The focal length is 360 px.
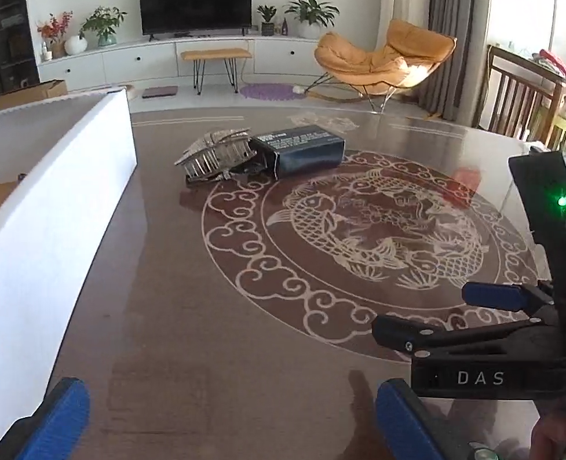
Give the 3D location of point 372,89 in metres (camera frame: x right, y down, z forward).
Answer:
(0.533, -0.818, 1.921)

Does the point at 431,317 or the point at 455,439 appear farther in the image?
the point at 431,317

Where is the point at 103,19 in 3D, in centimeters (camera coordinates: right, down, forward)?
(-133.3, -176.0, 224.8)

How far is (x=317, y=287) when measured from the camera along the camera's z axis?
0.265 metres

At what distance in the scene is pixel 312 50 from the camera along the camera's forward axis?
102.99 inches

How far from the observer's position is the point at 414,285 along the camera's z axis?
27.7 cm

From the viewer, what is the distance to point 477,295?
0.246 meters

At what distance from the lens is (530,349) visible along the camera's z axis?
0.128 metres

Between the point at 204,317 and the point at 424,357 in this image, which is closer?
the point at 424,357

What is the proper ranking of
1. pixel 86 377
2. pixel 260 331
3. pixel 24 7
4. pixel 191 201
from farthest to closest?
pixel 24 7 > pixel 191 201 > pixel 260 331 > pixel 86 377

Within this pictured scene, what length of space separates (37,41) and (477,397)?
3.337 meters

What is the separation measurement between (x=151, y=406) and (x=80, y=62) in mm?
3004

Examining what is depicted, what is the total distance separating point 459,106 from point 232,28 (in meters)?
1.840

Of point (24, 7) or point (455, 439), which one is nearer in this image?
point (455, 439)

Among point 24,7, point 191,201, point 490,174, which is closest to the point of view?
point 191,201

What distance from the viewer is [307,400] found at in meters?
0.190

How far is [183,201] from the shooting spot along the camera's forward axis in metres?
0.347

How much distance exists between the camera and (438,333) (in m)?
0.173

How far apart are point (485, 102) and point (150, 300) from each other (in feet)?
8.901

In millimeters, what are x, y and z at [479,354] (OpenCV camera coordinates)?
(95, 54, 142)

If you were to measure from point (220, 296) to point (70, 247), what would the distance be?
0.115 meters

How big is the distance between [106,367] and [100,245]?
0.127 metres

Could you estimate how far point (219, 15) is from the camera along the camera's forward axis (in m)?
2.445
